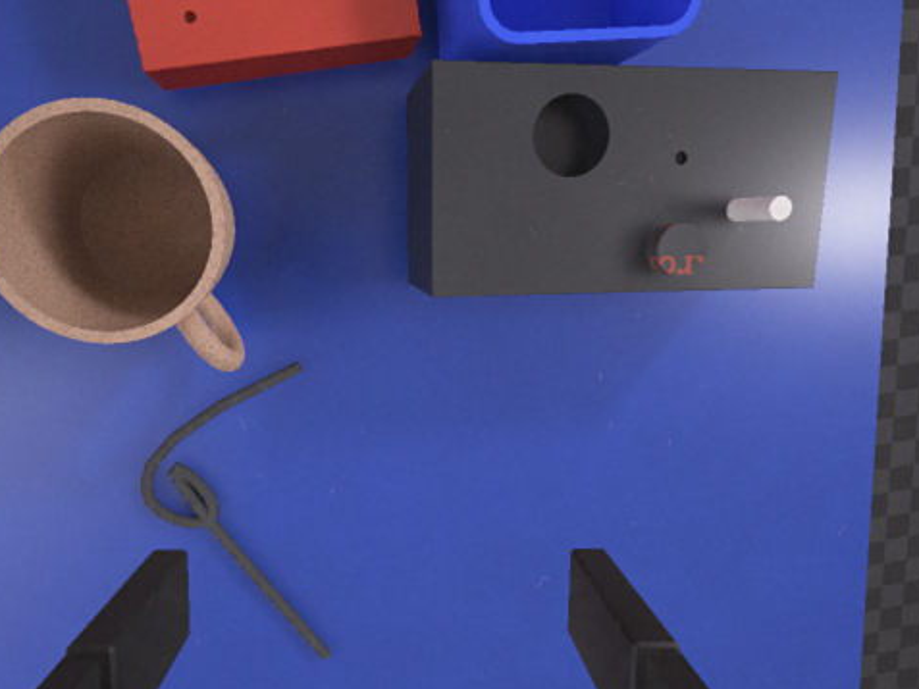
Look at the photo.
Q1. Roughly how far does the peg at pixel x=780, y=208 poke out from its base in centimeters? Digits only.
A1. 2.6

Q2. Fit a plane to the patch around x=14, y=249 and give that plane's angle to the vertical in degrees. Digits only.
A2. 2

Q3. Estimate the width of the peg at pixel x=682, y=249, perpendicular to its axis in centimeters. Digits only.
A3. 2.2

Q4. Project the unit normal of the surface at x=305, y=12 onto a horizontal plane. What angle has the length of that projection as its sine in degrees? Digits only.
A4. 0

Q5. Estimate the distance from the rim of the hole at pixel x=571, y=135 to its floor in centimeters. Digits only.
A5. 1.9

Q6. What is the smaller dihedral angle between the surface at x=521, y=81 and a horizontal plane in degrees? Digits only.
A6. 0

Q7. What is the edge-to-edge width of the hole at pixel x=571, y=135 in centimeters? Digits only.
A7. 3.3

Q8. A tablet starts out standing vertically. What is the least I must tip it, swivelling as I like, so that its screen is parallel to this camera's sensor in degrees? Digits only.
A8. 73

